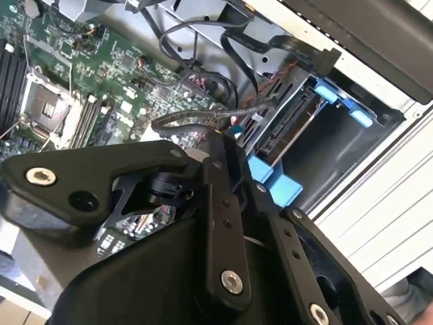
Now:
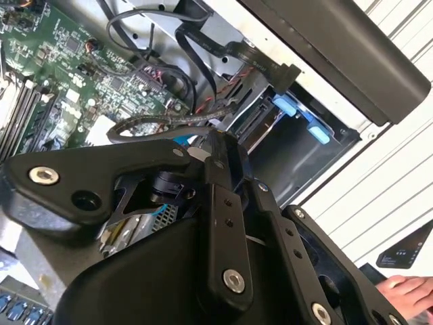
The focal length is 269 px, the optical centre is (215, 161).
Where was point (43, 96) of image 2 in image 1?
[103, 108]
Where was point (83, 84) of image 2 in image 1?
[135, 95]
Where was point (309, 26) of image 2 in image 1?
[346, 16]
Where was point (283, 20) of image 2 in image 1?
[322, 14]
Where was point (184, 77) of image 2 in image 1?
[225, 81]
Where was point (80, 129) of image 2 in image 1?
[132, 137]
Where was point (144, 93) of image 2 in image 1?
[189, 100]
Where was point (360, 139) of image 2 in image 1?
[404, 119]
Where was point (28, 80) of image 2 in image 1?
[90, 96]
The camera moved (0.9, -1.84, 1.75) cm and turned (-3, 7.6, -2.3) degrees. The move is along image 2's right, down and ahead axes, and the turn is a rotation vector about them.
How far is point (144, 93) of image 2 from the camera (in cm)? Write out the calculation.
In image 1: (189, 100)
Lens distortion: small
With the camera's turn undone = (189, 100) rotated by (3, -7.6, 2.3) degrees = (155, 82)
Disparity in x = 155 - 144 = 11 px
Pixels from centre = 155 - 215 = -60 px
Depth = (focal length · move right - pixels from centre · move ahead) / disparity = (269 · 0.9 - (-60) · 1.75) / 11 = (242.1 - (-105)) / 11 = 347.1 / 11 = 31.6 cm
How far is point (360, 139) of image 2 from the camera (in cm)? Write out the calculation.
In image 1: (404, 119)
Lens distortion: small
With the camera's turn undone = (404, 119) rotated by (3, -7.6, 2.3) degrees = (358, 115)
Disparity in y = 115 - 139 = -24 px
Pixels from centre = 115 - 161 = -46 px
Depth = (focal length · move down - pixels from centre · move ahead) / disparity = (269 · (-1.84) - (-46) · 1.75) / (-24) = (-494.96 - (-80.5)) / (-24) = -414.46 / (-24) = 17.3 cm
